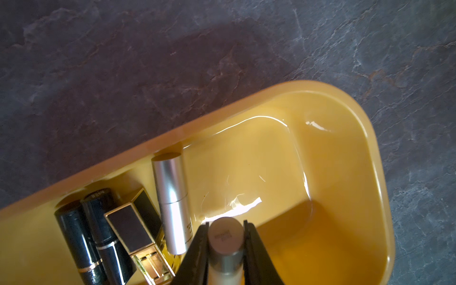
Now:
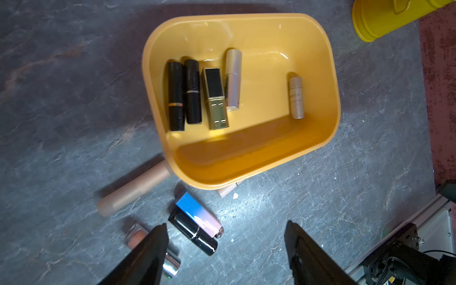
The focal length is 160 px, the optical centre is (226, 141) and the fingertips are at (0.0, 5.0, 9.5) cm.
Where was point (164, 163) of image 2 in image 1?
out of view
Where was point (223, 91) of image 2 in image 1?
[152, 235]
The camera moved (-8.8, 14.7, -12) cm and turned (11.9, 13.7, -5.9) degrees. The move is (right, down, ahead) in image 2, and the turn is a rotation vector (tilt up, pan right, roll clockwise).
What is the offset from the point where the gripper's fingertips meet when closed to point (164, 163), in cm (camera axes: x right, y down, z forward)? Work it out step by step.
Same point in image 1: out of view, so can't triangulate
Estimated depth ≈ 19.8 cm
Right of the camera = (x - centre x) · depth / focal length = (164 - 226) · 19.8 / 160 = -7.7 cm
Down from the camera = (y - centre y) · depth / focal length = (163 - 141) · 19.8 / 160 = 2.7 cm
From the fingertips = (right, down, depth) - fingertips = (-7.7, 2.7, 19.8) - (0.0, 5.0, 9.5) = (-7.7, -2.3, 10.3) cm
Between the fingers? no
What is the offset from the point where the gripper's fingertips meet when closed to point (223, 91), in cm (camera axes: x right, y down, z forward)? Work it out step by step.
Same point in image 1: (152, 235)
Lens distortion: small
Corrected for the turn = (152, 235) rotated by (-11.9, -13.7, 5.9) degrees = (62, 298)
Shift in y = 298 - 91 = 207 px
Pixels from centre = 298 - 141 = 157 px
Depth = (focal length · move down - pixels from centre · move ahead) / shift = (160 · 14.7 - 157 · (-12)) / 207 = (2352 - (-1884)) / 207 = 4236 / 207 = 20.5 cm
Right of the camera ≈ -0.3 cm
Down from the camera ≈ -6.0 cm
From the fingertips = (right, down, depth) - fingertips = (-0.3, -6.0, 20.5) - (0.0, 5.0, 9.5) = (-0.3, -11.0, 11.0) cm
Between the fingers? no
